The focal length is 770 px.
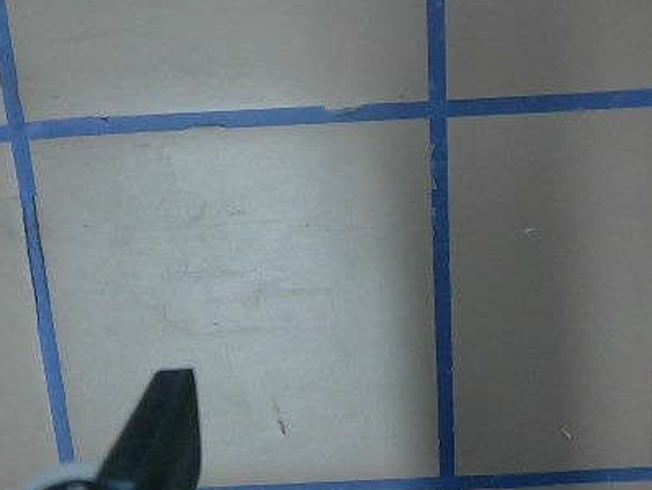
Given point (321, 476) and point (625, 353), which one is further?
point (321, 476)

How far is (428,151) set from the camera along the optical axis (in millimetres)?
427

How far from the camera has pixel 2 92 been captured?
43.2 centimetres

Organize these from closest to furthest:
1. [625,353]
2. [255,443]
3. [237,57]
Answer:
[237,57]
[625,353]
[255,443]

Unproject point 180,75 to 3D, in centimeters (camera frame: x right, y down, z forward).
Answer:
(-8.0, -9.4, 42.3)

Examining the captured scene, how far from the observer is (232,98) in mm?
425

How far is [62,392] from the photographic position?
0.482 metres

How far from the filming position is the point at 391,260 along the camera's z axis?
0.447 meters

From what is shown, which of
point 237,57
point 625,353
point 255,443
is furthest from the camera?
point 255,443

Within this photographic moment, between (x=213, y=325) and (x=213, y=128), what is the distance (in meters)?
0.119

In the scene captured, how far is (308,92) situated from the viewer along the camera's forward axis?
422mm

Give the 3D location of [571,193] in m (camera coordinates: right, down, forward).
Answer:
(0.140, -0.029, 0.429)

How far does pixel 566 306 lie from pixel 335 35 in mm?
207

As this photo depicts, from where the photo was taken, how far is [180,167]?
1.437ft

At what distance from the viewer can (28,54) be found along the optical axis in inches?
16.73

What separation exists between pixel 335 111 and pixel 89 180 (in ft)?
0.480

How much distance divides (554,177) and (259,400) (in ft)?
0.729

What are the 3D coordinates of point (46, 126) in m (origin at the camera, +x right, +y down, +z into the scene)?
(-0.157, -0.067, 0.436)

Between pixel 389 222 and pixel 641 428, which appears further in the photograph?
pixel 641 428

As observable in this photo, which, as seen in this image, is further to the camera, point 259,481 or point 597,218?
point 259,481

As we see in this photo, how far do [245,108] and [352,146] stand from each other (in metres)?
0.063

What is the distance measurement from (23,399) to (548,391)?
320 mm

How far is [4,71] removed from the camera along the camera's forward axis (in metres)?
0.428
